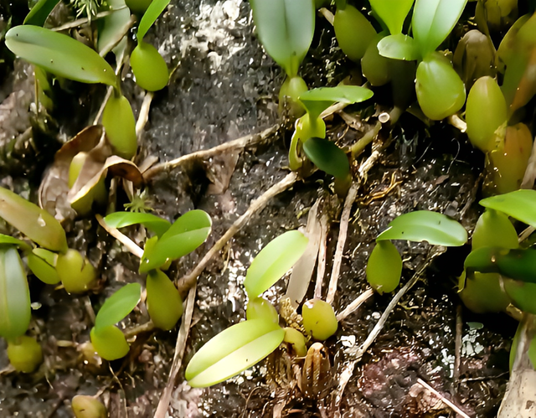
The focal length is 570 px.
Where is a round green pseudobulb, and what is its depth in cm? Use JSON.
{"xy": [485, 113], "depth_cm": 12.9}
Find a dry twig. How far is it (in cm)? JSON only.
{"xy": [234, 229], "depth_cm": 14.8}
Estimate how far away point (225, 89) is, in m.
0.159
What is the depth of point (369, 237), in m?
0.142
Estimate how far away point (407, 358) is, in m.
0.132
